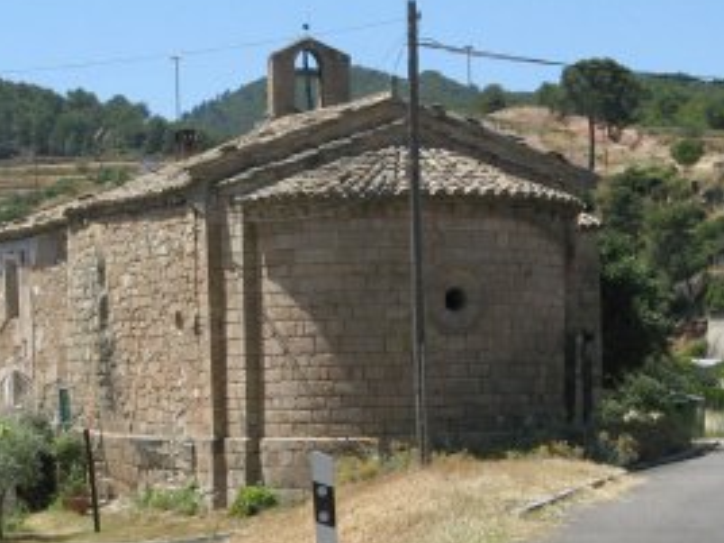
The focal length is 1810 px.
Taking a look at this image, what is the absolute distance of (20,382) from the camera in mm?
40605

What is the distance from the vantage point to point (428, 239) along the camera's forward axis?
27742mm

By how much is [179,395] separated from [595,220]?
870 centimetres

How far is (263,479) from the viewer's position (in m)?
28.2

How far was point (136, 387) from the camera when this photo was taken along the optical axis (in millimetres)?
31819

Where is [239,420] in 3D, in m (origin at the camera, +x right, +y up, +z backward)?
(-1.92, -2.32, -28.26)

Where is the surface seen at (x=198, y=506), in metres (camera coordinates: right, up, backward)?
(-2.62, -3.76, -28.96)

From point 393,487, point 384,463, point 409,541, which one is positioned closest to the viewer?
point 409,541

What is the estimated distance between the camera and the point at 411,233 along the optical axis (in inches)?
1038

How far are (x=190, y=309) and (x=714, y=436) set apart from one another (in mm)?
24896

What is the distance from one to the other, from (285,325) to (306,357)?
616 millimetres

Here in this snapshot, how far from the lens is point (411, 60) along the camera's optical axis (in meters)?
25.3

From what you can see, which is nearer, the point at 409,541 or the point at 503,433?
the point at 409,541

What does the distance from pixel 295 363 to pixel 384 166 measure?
3349 millimetres

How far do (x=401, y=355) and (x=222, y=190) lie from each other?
3.94 m

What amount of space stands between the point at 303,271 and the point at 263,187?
1.51 m

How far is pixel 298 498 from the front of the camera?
2767 cm

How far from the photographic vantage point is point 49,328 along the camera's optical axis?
38.0 metres

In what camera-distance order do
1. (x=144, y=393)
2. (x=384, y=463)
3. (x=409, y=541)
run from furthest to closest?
(x=144, y=393) → (x=384, y=463) → (x=409, y=541)

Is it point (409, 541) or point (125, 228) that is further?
point (125, 228)

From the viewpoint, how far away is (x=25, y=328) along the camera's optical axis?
4007 centimetres

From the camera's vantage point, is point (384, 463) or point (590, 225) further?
point (590, 225)

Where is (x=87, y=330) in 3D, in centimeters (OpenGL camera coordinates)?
(-522, -113, -3437)
